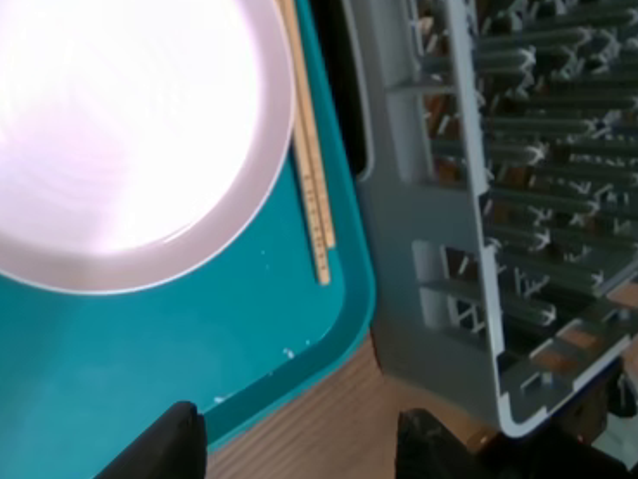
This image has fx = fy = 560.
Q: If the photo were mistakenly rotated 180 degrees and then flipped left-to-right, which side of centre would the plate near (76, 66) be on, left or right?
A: Left
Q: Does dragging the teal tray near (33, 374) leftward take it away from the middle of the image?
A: Yes
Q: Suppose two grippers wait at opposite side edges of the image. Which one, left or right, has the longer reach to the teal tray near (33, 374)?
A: Right
